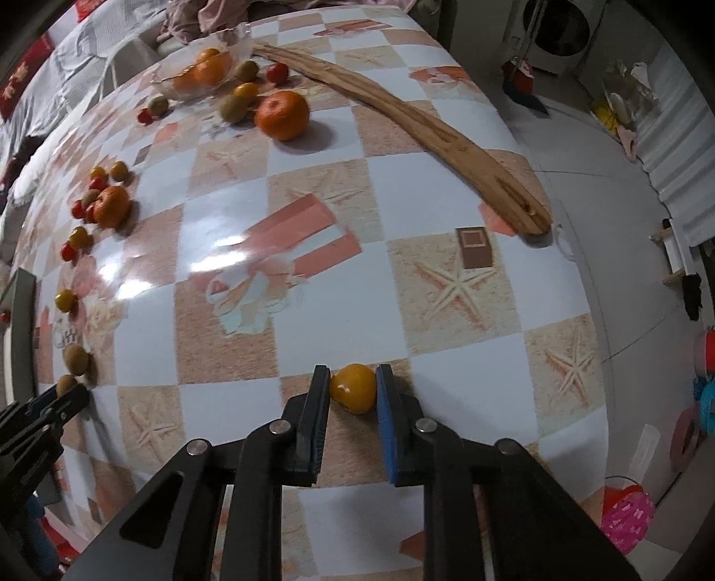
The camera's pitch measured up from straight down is 16°.
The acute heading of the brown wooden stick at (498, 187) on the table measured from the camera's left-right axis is 48°.
